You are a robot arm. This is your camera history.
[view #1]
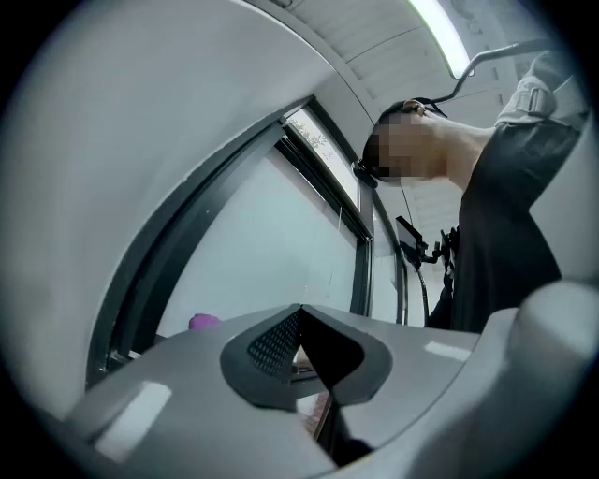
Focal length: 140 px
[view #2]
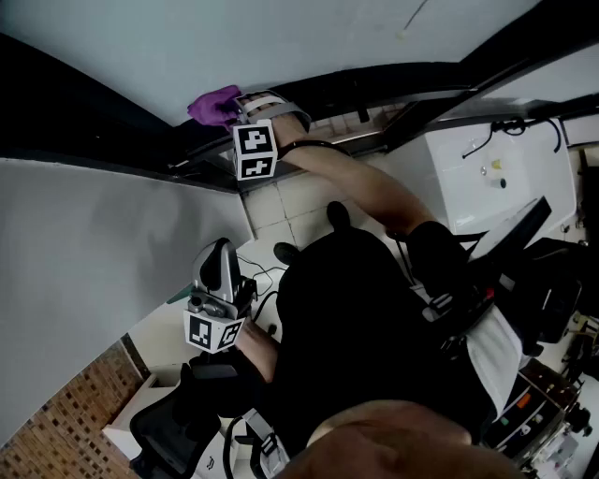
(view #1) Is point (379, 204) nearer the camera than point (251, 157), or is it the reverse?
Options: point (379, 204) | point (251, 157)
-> point (251, 157)
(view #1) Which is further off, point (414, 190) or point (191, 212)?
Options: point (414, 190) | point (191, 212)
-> point (414, 190)
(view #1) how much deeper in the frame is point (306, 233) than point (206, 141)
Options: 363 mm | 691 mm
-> 363 mm
